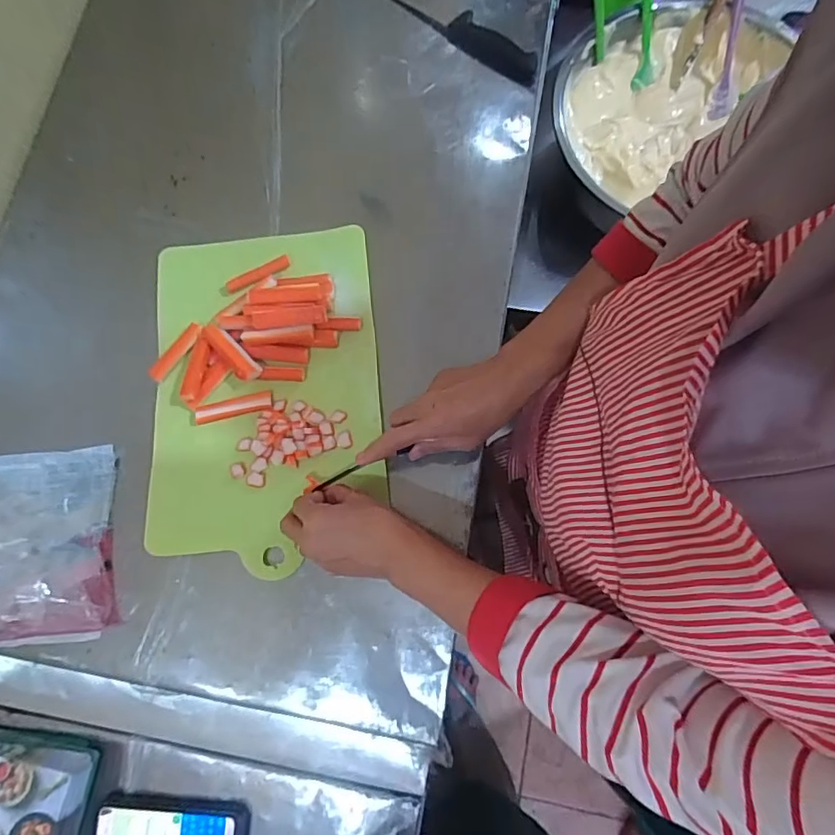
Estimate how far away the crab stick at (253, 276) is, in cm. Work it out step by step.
Edge pixels: (225, 290), (289, 260)
Physical size ≈ 7.9 cm
Apparent size = sqrt((289 - 225)^2 + (290 - 260)^2) = 71 px
Focal length ≈ 520 px
Depth = focal length * physical size / apparent size = 520 * 7.9 / 71 = 57.9 cm
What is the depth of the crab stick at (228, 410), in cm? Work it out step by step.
Edge pixels: (194, 417), (272, 398)
Physical size ≈ 8.5 cm
Apparent size = sqrt((272 - 194)^2 + (417 - 398)^2) = 80 px
Depth = focal length * physical size / apparent size = 520 * 8.5 / 80 = 55.2 cm
